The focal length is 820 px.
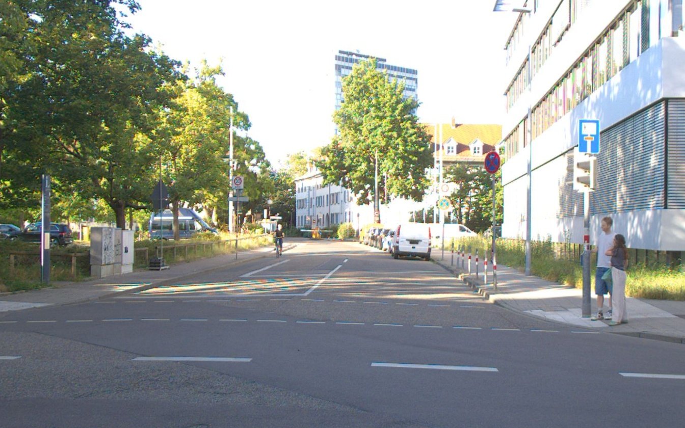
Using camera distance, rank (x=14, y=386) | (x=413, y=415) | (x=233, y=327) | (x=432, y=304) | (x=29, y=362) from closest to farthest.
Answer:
(x=413, y=415)
(x=14, y=386)
(x=29, y=362)
(x=233, y=327)
(x=432, y=304)

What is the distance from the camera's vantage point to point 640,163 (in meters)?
27.1

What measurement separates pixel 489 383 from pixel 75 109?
22.6m

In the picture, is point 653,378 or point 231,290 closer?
point 653,378

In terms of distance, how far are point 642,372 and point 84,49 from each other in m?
22.2

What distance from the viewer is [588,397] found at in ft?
25.7

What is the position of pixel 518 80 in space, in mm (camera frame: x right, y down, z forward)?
(13131, -9477, 61578)

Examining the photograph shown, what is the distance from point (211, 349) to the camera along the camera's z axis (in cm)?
1074

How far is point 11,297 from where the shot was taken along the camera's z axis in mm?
19005

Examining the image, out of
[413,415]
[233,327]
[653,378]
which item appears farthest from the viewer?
[233,327]

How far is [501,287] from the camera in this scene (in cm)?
2211

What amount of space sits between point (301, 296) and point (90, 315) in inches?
196

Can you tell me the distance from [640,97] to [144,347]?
2041cm

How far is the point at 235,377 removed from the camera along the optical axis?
8610mm

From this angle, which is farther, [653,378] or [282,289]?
[282,289]

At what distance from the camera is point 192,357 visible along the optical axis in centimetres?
994

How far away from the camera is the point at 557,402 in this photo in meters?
7.59

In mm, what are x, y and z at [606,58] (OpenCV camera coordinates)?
(10415, -5862, 32611)

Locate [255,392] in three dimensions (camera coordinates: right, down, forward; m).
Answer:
(-0.84, 1.64, 7.89)

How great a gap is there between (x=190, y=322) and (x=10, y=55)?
1057cm

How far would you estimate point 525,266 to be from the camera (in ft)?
98.3

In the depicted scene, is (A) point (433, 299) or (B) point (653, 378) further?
(A) point (433, 299)

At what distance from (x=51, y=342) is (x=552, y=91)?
127ft
